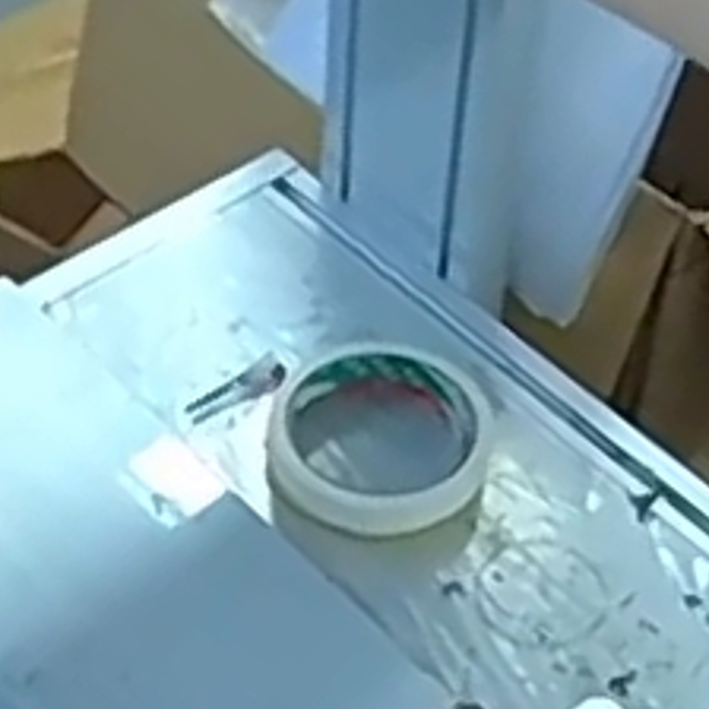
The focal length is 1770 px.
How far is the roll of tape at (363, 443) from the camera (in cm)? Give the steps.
Opposite edges: (262, 443), (490, 443)
True size ≈ 9.5 cm
Size in the image = 490 - 262 = 228 px
Depth = focal length * true size / size in the image = 1770 * 9.5 / 228 = 73.8 cm
